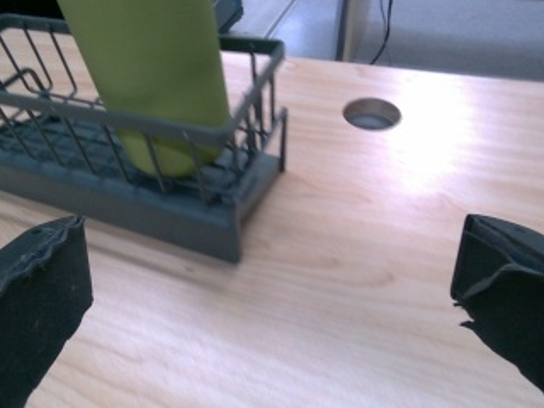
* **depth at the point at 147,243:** 247 mm.
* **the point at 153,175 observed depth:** 222 mm.
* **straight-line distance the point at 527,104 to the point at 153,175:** 321 mm.
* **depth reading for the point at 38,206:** 274 mm.
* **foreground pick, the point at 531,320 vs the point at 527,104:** The point at 531,320.
